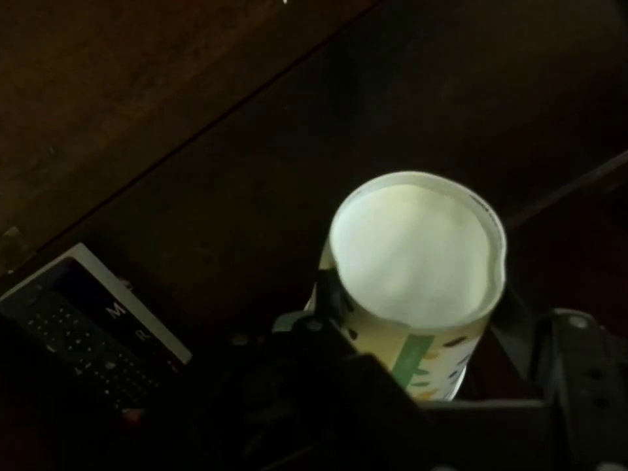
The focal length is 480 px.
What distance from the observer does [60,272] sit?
1.489 feet

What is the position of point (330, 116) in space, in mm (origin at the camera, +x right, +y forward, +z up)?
(14, 408, 101)

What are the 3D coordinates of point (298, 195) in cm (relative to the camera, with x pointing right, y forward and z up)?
(-1.4, 44.1, 3.7)

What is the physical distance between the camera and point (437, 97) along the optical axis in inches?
15.65

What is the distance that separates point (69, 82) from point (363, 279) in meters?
0.368

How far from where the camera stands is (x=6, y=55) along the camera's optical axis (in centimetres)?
40.4

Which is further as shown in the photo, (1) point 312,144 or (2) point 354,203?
(1) point 312,144

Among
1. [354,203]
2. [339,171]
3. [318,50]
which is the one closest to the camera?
[354,203]

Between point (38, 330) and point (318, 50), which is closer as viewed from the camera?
point (318, 50)

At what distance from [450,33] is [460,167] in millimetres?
112

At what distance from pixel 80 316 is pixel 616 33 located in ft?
1.699

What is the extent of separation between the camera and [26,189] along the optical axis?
0.447 m

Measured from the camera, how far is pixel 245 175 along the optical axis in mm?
434

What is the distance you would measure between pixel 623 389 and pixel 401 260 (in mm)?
73

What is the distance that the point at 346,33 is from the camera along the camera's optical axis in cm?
37.9

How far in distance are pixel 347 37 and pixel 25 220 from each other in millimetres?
337

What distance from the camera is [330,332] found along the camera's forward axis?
0.395 feet

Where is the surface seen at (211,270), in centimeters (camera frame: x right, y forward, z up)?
(-10.1, 48.1, -3.5)

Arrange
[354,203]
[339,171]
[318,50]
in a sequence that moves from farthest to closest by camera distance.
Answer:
1. [339,171]
2. [318,50]
3. [354,203]

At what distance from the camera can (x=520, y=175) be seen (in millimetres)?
423

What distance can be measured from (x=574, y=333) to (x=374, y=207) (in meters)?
0.072

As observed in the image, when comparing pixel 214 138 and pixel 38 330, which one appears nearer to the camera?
pixel 214 138

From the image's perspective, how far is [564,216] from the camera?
0.411 m
